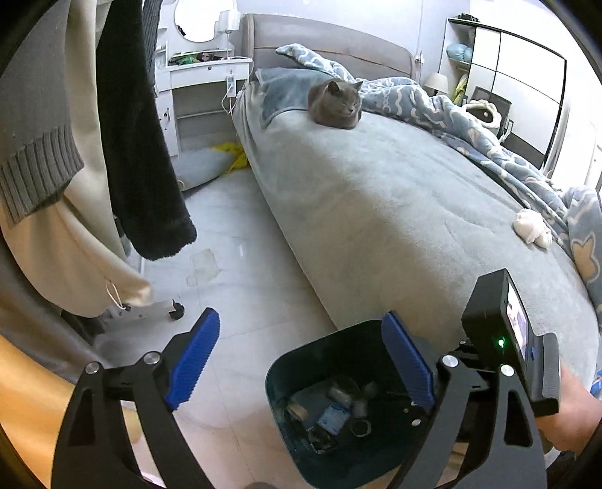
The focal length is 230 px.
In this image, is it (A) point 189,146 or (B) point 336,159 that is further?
(A) point 189,146

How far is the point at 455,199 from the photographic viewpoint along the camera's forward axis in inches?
13.18

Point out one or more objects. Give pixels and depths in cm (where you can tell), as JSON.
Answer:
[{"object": "grey bed", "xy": [376, 210], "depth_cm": 35.8}, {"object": "dark teal trash bin", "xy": [280, 379], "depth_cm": 31.9}, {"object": "blue quilt", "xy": [470, 124], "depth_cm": 58.4}, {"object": "white wad", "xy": [531, 228]}, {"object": "crumpled clear wrapper", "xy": [205, 265]}, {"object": "grey cat", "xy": [334, 103], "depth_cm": 52.3}]

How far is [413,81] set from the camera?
1.279 meters

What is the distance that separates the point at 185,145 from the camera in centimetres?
143.9

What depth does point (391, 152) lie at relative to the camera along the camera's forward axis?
46.6 cm

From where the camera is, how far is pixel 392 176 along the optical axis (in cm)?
38.1

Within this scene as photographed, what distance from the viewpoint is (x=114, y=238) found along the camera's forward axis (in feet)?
0.869

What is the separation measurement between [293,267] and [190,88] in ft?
4.455

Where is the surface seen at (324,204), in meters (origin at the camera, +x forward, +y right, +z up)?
(0.487, 0.054, 0.095)

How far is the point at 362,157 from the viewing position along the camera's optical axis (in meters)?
0.438

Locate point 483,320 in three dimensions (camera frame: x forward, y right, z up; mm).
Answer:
(93, 102, -39)

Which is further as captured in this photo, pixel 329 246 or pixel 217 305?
pixel 217 305

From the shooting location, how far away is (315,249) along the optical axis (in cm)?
54.3

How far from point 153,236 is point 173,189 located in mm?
91

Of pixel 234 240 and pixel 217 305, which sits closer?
pixel 217 305

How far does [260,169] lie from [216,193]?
327 mm

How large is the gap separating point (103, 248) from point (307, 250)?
46.2 cm
